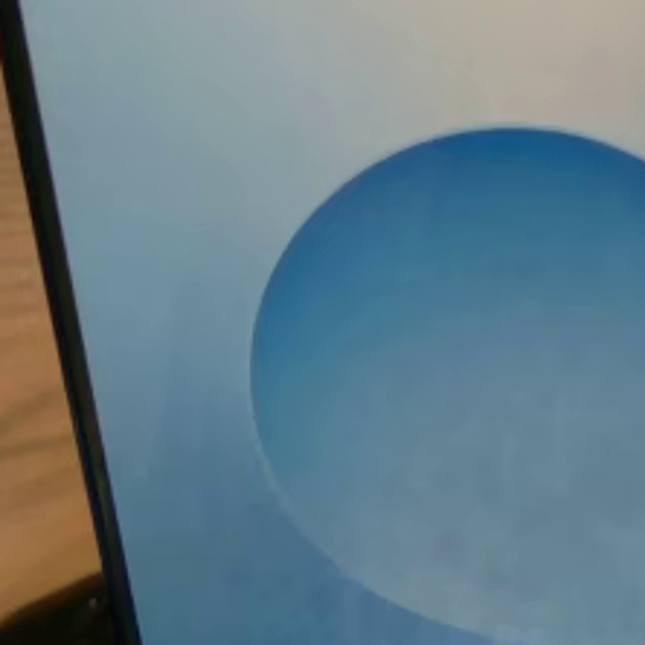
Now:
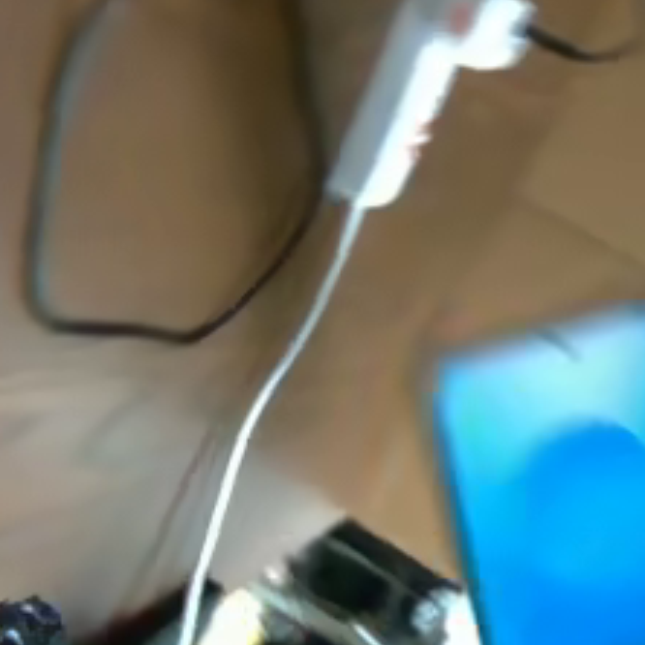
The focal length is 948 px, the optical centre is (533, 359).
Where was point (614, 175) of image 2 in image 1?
out of view
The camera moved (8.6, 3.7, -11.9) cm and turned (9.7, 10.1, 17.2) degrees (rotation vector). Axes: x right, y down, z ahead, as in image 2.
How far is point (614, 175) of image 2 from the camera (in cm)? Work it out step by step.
Same point in image 1: out of view, so can't triangulate
Estimated depth ≈ 96.0 cm
